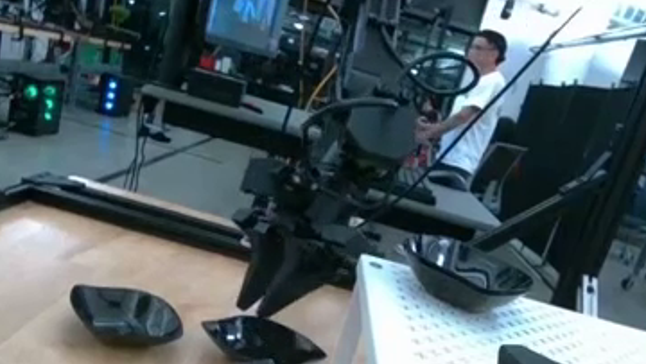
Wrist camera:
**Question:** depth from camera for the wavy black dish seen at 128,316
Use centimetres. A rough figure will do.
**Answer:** Looks like 47 centimetres.

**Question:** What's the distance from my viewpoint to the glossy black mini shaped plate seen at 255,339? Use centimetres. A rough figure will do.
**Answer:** 50 centimetres.

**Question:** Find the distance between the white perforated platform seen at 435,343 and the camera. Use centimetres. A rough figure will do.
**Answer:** Roughly 30 centimetres from the viewpoint.

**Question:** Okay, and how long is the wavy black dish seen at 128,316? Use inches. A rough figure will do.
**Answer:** About 3 inches, I think.

